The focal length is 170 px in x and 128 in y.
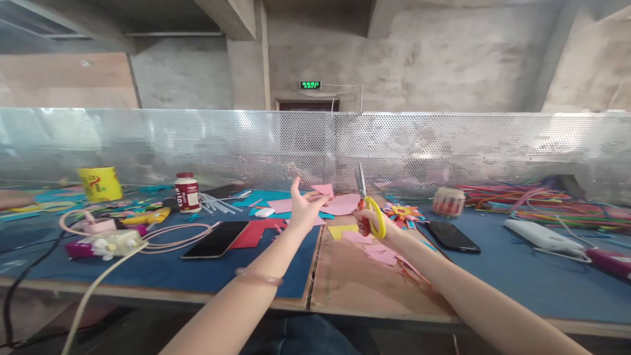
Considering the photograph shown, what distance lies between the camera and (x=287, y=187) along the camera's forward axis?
882 millimetres

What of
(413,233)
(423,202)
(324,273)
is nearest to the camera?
(324,273)

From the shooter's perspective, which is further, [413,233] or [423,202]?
[423,202]

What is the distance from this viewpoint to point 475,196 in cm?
66.2

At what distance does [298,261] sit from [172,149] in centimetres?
126.2

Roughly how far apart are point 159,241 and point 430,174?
1.00 meters

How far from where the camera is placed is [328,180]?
32.32 inches

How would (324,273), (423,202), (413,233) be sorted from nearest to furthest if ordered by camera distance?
1. (324,273)
2. (413,233)
3. (423,202)

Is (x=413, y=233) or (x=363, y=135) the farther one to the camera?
(x=363, y=135)

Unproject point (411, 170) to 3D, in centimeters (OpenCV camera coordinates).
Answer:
(45.4, -4.5, 76.6)

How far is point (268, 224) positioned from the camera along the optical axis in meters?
0.48

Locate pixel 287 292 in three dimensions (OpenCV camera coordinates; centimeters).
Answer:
(-4.0, 22.5, 25.3)

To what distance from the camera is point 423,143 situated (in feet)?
2.31

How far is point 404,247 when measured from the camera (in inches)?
11.05

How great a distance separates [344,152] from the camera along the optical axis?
759 mm

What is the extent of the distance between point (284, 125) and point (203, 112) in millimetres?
543

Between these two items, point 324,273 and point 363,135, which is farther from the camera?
point 363,135

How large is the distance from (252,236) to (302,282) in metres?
0.19

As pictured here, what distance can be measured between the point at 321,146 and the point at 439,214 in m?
0.58

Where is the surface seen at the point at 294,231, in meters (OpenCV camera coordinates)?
(-0.037, 0.127, 0.302)

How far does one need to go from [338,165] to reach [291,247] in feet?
1.84

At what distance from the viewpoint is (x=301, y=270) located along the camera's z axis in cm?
30.0

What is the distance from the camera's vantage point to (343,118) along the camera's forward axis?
71.7 centimetres
